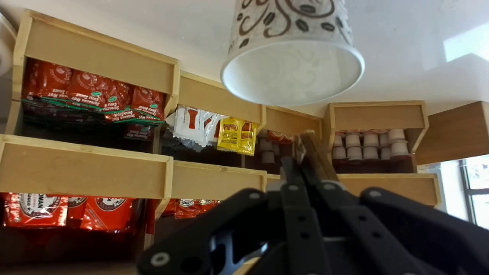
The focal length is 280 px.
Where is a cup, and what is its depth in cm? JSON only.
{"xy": [292, 73], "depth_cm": 21.2}
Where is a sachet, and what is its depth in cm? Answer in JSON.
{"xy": [316, 152], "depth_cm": 15.8}
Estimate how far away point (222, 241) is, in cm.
9.9
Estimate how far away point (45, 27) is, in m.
0.294
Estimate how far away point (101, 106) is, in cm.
32.1
